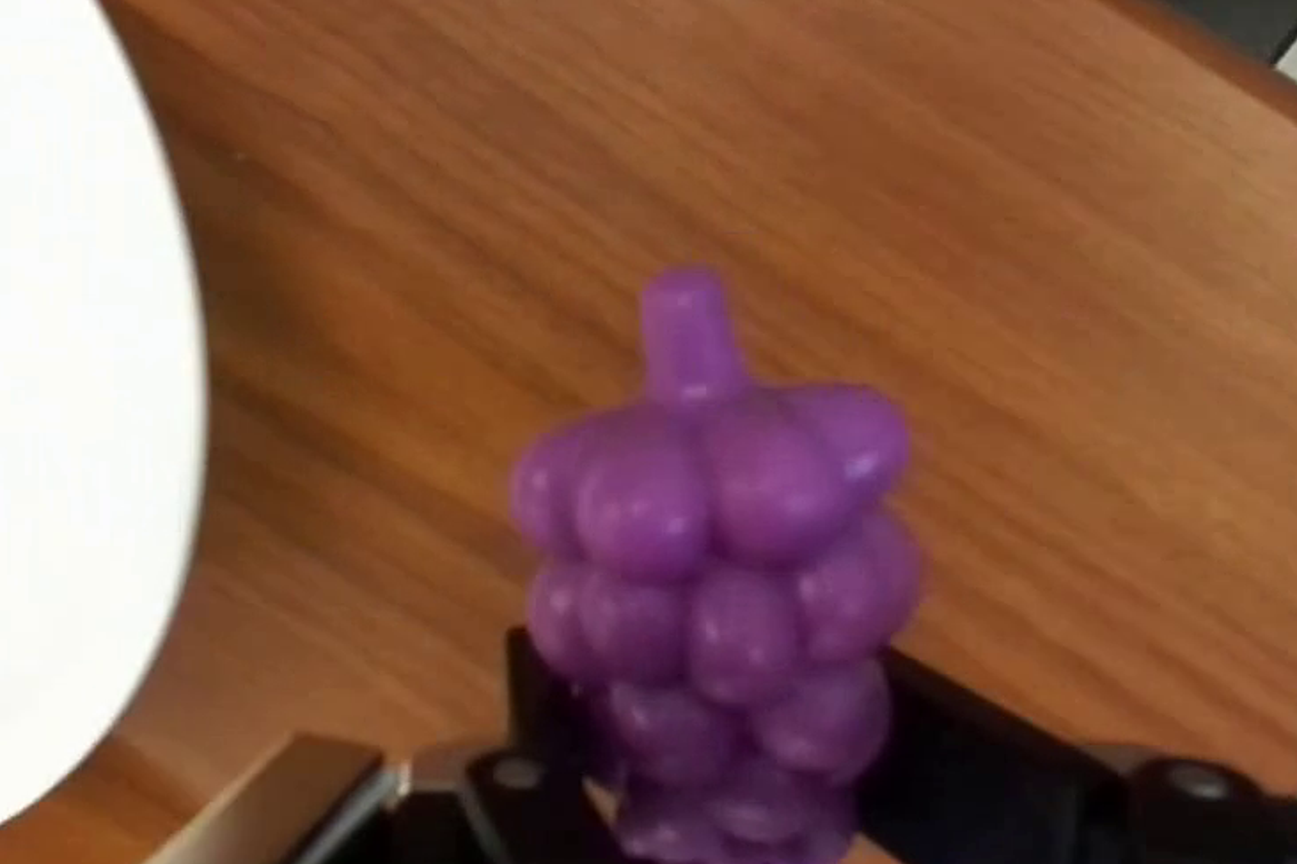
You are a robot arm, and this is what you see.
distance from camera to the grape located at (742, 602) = 14.8 centimetres
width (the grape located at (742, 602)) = 1.2 centimetres
